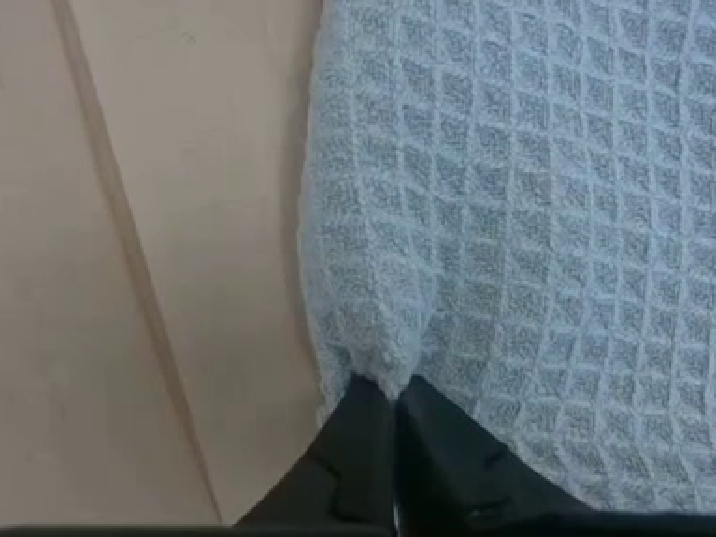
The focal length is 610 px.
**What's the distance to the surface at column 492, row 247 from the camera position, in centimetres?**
Roughly 11.5 centimeters.

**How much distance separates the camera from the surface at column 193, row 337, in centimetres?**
The depth is 10.5 centimeters.

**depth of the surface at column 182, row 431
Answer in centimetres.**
It's 10.4 centimeters away.

